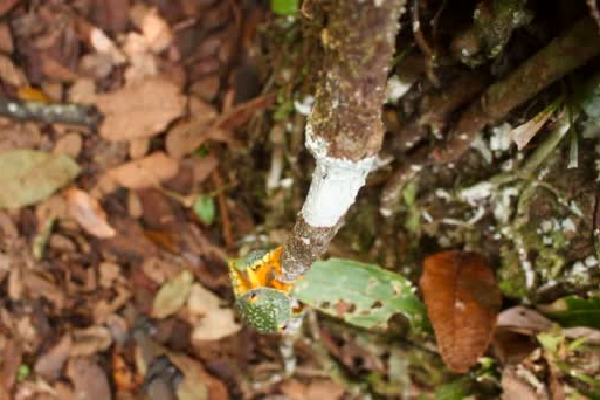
Operator: How far from the camera would you say the broad green leaf at column 360, row 294 is (cm)? Tell me briefly.
Robot: 67.0 centimeters.
Operator: Which is nearer in depth, pixel column 23, row 36 or the frog? Tell me briefly.
Robot: That's the frog.
Operator: Estimate the camera's range to the large brown leaf at column 461, row 305. [cm] Tell me briefly.
Robot: The depth is 63.8 centimeters.
Operator: Is it the case that pixel column 82, row 229 is closer to the camera than pixel column 332, row 85? Answer yes or no.
Robot: no
Operator: What's the distance from my viewpoint to pixel column 153, row 219 (cm)? Tell me briefly.
Robot: About 82.7 centimeters from the camera.
Operator: Distance, the large brown leaf at column 461, row 305 to pixel column 332, row 85 (cm)? Tell me briefly.
Robot: Close to 28.8 centimeters.
